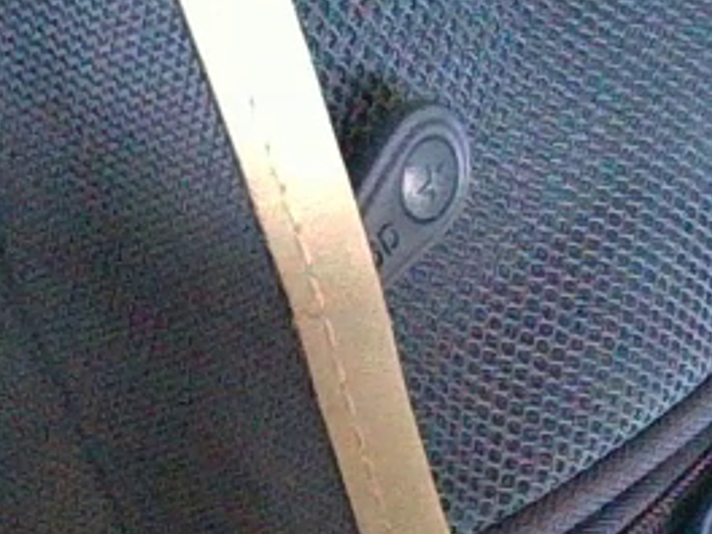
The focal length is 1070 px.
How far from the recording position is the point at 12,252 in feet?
0.306

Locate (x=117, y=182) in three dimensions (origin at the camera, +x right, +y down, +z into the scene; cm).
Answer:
(-2.1, -0.7, 9.5)

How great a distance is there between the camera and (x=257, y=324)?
10.0 centimetres

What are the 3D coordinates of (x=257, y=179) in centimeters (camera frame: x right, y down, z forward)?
(-0.9, -0.8, 9.8)

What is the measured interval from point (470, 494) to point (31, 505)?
0.045 metres

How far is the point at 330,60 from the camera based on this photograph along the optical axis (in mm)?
102

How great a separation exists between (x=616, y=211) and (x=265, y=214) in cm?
4.3

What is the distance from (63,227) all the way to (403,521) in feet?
0.147

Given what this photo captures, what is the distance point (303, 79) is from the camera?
0.330 feet

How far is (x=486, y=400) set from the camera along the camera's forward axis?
11.4 centimetres

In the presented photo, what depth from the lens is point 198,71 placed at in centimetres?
9.6

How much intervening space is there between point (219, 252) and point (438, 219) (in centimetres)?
2.3

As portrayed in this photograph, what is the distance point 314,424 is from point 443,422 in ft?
0.050

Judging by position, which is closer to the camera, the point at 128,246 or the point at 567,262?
the point at 128,246

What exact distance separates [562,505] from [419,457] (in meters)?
0.020

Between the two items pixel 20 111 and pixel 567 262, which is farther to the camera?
pixel 567 262

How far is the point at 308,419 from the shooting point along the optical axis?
0.103 meters

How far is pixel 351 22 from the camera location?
0.340 ft

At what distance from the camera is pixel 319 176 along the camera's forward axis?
0.101 metres

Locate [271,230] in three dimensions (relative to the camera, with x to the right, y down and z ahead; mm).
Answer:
(-8, -3, 99)
